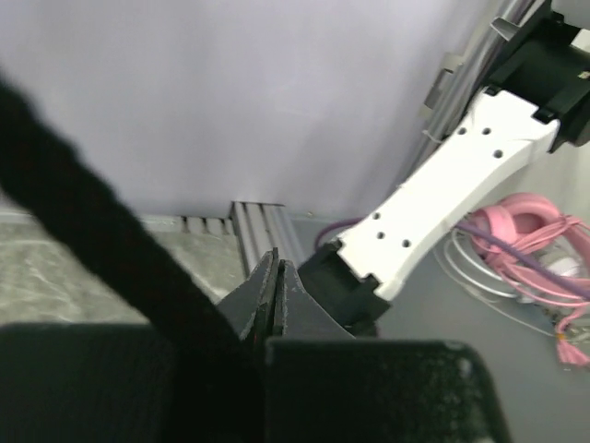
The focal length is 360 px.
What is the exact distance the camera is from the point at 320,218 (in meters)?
0.65

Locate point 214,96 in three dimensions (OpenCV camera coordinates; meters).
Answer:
(-0.107, -0.171, 0.482)

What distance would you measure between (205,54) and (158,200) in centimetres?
22.9

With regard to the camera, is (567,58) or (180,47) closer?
(567,58)

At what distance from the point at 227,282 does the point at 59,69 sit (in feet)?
1.05

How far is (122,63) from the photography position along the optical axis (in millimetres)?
426

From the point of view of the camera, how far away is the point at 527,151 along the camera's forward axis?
27.9cm

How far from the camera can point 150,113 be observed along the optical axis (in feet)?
1.55

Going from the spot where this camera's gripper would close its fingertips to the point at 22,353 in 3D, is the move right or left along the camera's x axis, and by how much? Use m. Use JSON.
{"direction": "left", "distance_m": 0.019}

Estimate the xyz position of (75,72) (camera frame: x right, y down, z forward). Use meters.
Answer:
(-0.257, -0.178, 0.419)

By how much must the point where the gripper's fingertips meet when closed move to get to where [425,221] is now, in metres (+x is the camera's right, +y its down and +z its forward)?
(0.113, -0.019, 0.142)

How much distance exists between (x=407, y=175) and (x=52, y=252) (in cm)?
54.9

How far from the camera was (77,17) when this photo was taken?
387 millimetres

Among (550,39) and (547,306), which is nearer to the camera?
(550,39)

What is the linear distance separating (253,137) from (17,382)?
1.731ft

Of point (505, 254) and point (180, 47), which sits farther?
point (505, 254)

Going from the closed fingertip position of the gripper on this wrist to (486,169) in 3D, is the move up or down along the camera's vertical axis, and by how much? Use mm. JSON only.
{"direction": "up", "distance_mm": 60}

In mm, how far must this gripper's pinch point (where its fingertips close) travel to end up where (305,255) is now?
404

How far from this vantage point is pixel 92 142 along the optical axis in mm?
475

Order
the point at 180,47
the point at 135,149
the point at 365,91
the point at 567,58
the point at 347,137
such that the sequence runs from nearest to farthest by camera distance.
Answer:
the point at 567,58 < the point at 180,47 < the point at 135,149 < the point at 365,91 < the point at 347,137

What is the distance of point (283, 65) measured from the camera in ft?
1.59

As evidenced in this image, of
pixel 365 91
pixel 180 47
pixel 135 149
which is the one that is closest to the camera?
pixel 180 47

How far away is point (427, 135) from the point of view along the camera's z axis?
59.3 centimetres

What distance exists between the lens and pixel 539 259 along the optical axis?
23.63 inches

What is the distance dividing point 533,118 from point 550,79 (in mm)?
34

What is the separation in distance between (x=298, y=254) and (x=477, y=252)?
31.3cm

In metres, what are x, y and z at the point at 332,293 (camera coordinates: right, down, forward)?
(0.033, 0.059, 0.305)
